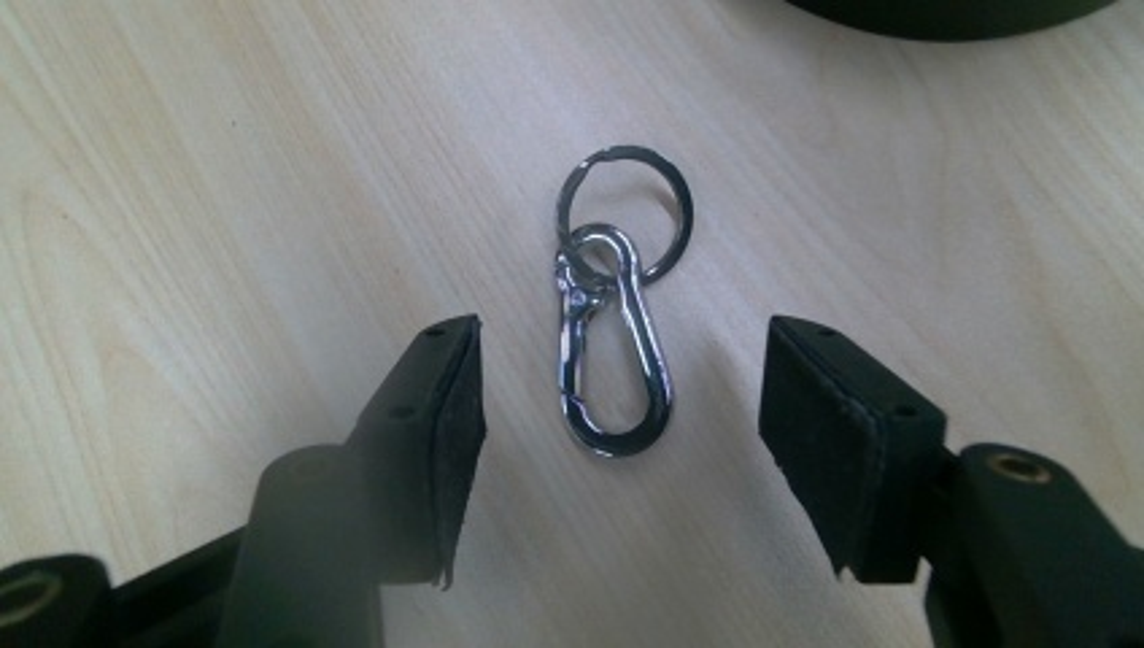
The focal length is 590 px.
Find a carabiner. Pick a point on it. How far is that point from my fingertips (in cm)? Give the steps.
Where the fingertips would meet: pixel (617, 357), depth ≈ 11.2 cm
Carabiner: pixel (586, 290), depth ≈ 12.9 cm
Forward = object depth - fingertip depth = 12.9 - 11.2 = 1.7 cm
Right of the fingertips ≈ -0.5 cm
Down from the fingertips ≈ -1.4 cm
Straight-line distance = √(forward² + right² + down²) = √(1.7² + (-0.5)² + (-1.4)²) = 2.3 cm
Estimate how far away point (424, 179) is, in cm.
13.5
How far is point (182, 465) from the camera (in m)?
0.129
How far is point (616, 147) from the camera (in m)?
0.134
